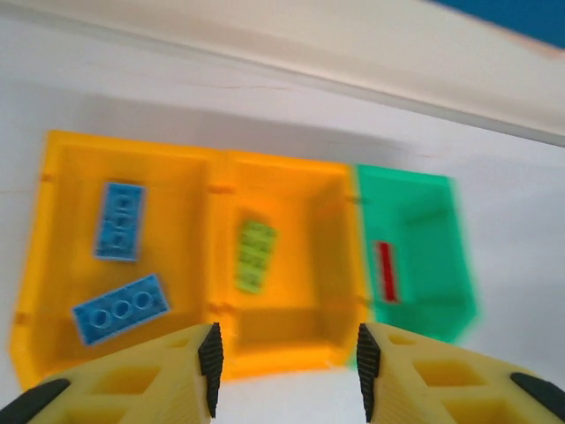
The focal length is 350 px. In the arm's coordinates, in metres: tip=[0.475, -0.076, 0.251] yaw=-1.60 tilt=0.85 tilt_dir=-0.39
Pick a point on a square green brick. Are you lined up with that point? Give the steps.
Square green brick: pixel (258, 236)
Spot straight below the gripper: (188, 335)
Offset right in the image ≈ 0.054 m
Offset up in the image ≈ 0.088 m
Image right, in the arm's axes = (cos(yaw), sin(yaw)) = (cos(-1.60), sin(-1.60)) = (-0.029, -1.000)
Image up, in the arm's axes = (-sin(yaw), cos(yaw)) = (1.000, -0.029)
Move = offset right × image right + offset up × image up = 0.054 × (-0.029, -1.000) + 0.088 × (1.000, -0.029) = (0.086, -0.057) m
Goal = tip + move = (0.475, -0.076) + (0.086, -0.057) = (0.561, -0.133) m
Distance to move = √(0.086² + (-0.057)²) = 0.103 m
Lined up (within 0.02 m)? 0.103 ≥ 0.02, so no
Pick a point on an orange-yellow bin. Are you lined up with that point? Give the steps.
Orange-yellow bin: pixel (297, 326)
Spot straight below the gripper: (188, 335)
Offset right in the image ≈ 0.102 m
Offset up in the image ≈ 0.007 m
Image right, in the arm's axes = (cos(yaw), sin(yaw)) = (cos(-1.60), sin(-1.60)) = (-0.029, -1.000)
Image up, in the arm's axes = (-sin(yaw), cos(yaw)) = (1.000, -0.029)
Move = offset right × image right + offset up × image up = 0.102 × (-0.029, -1.000) + 0.007 × (1.000, -0.029) = (0.004, -0.102) m
Goal = tip + move = (0.475, -0.076) + (0.004, -0.102) = (0.479, -0.178) m
Distance to move = √(0.004² + (-0.102)²) = 0.102 m
Lined up (within 0.02 m)? 0.102 ≥ 0.02, so no
